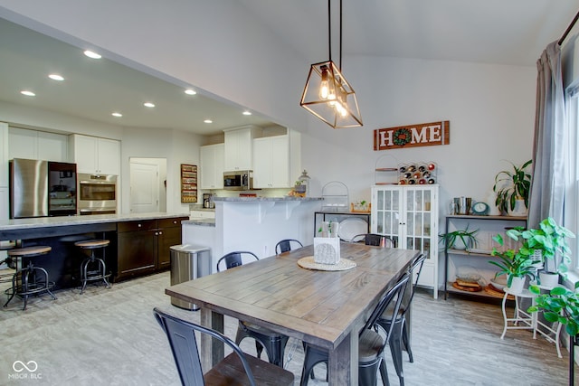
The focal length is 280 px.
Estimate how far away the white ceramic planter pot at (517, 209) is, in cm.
322.1
